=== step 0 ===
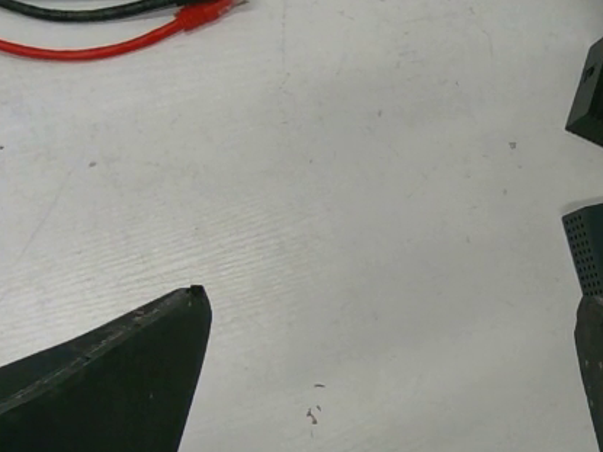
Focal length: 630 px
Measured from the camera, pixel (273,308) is 34.4 centimeters away.
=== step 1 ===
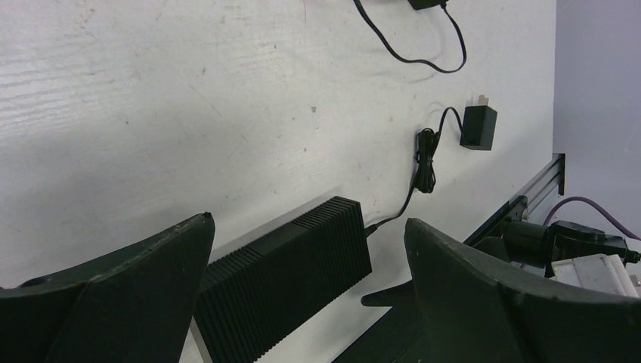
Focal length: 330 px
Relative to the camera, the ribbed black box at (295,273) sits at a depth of 22.2 centimeters.
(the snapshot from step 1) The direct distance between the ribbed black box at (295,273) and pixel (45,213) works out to 14.0 centimeters.
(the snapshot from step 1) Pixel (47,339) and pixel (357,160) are 24.5 centimeters apart.
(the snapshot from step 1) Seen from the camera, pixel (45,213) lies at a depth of 15.3 centimeters.
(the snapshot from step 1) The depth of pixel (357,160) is 28.6 centimeters.
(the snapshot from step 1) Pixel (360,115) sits 28.1 centimeters from the camera.
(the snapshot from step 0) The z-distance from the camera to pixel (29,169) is 34.8 centimeters.
